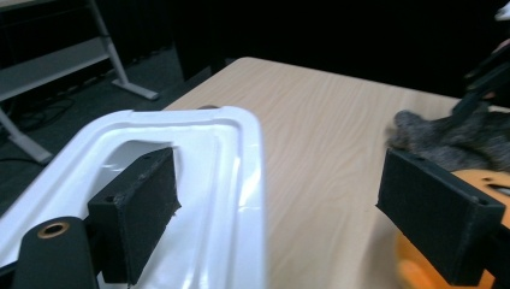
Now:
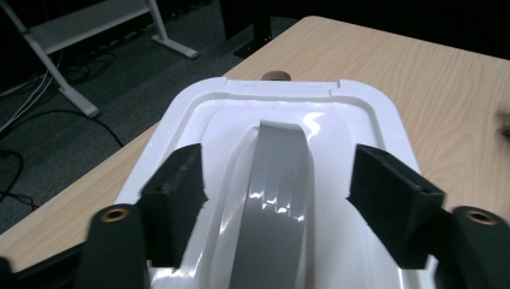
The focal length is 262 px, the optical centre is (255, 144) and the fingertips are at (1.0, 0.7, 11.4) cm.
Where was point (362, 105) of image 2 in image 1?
[235, 125]
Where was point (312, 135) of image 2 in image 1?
[192, 151]
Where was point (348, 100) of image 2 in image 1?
[225, 122]
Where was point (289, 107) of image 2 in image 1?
[178, 131]
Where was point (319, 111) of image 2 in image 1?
[202, 132]
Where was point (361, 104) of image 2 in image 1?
[235, 124]
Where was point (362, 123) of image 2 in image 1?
[233, 138]
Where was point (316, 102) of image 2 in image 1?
[201, 125]
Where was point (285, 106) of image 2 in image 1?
[175, 130]
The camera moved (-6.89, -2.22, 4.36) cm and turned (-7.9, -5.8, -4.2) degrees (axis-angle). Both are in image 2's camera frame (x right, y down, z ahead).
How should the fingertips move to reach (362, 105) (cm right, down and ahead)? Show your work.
In image 1: (235, 125)
Lens distortion: small
Without the rotation = (235, 125) rotated by (7.9, 5.8, 4.2) degrees = (264, 88)
Parallax in x = 264 - 362 = -98 px
Pixels from centre = 264 - 255 = 9 px
Depth = (focal length × move right - pixels from centre × move ahead) / parallax = (262 × (-6.89) - 9 × 4.36) / (-98) = (-1805.18 - 39.24) / (-98) = -1844.42 / (-98) = 18.8 cm
Right of the camera = (x - centre x) × depth / focal length = (362 - 255) × 18.8 / 262 = 7.7 cm
Down from the camera = (y - centre y) × depth / focal length = (105 - 144) × 18.8 / 262 = -2.8 cm
From the fingertips = (right, down, depth) - fingertips = (7.7, -2.8, 18.8) - (1.0, 0.7, 11.4) = (6.7, -3.5, 7.4) cm
Between the fingers? no
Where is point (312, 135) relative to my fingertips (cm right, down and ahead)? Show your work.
In image 1: (192, 151)
Lens distortion: small
Without the rotation = (192, 151) rotated by (7.9, 5.8, 4.2) degrees = (220, 111)
Parallax in x = 220 - 312 = -92 px
Pixels from centre = 220 - 255 = -35 px
Depth = (focal length × move right - pixels from centre × move ahead) / parallax = (262 × (-6.89) - (-35) × 4.36) / (-92) = (-1805.18 - (-152.6)) / (-92) = -1652.58 / (-92) = 18.0 cm
Right of the camera = (x - centre x) × depth / focal length = (312 - 255) × 18.0 / 262 = 3.9 cm
Down from the camera = (y - centre y) × depth / focal length = (135 - 144) × 18.0 / 262 = -0.6 cm
From the fingertips = (right, down, depth) - fingertips = (3.9, -0.6, 18.0) - (1.0, 0.7, 11.4) = (2.9, -1.3, 6.6) cm
Between the fingers? no
